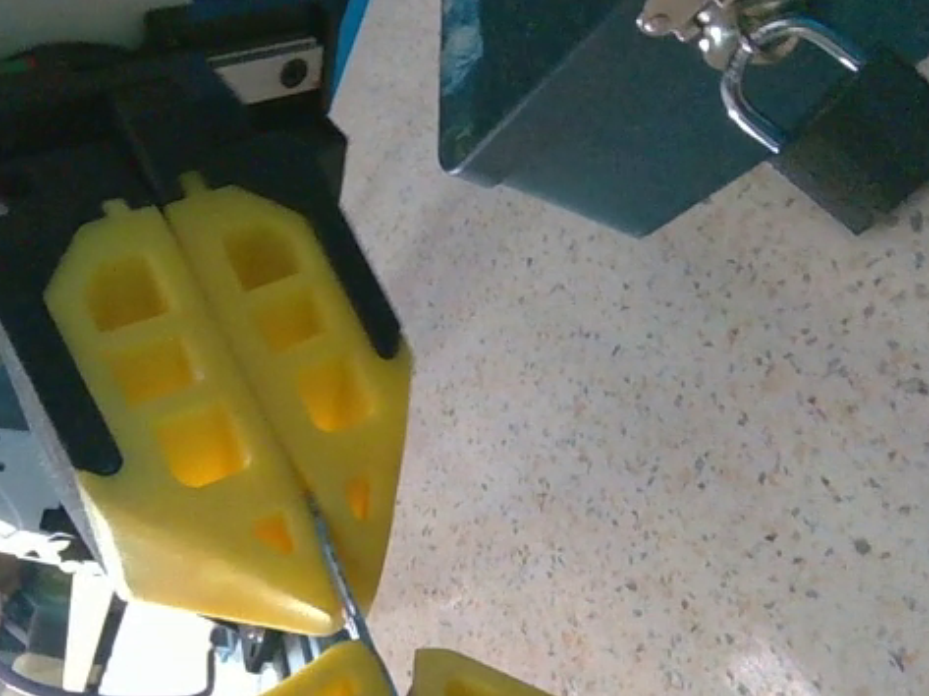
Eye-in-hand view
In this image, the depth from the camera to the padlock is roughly 0.164 m.
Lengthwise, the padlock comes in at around 0.050 m.
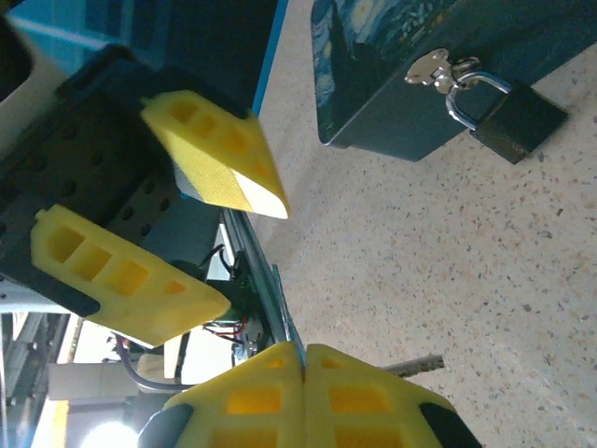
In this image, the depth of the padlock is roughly 0.171 m.
